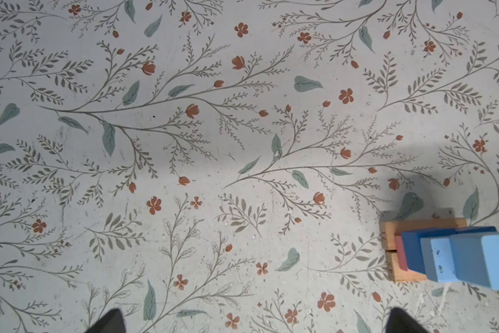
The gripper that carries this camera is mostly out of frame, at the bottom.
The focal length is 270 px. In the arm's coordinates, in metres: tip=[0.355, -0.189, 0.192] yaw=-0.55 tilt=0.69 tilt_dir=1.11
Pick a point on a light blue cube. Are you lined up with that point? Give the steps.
Light blue cube: at (494, 257)
Where the gripper would land, going straight down: (264, 267)
Offset right in the image ≈ 0.142 m
Offset up in the image ≈ 0.017 m
Image right, in the arm's axes = (cos(yaw), sin(yaw)) = (cos(-0.55), sin(-0.55)) = (0.853, -0.523)
Image up, in the arm's axes = (-sin(yaw), cos(yaw)) = (0.523, 0.853)
Move = offset right × image right + offset up × image up = 0.142 × (0.853, -0.523) + 0.017 × (0.523, 0.853) = (0.130, -0.060) m
Target = tip + move = (0.355, -0.189) + (0.130, -0.060) = (0.485, -0.249) m
Length of the move = √(0.130² + (-0.060)²) = 0.143 m
Lined up (within 0.02 m)? 0.143 ≥ 0.02, so no
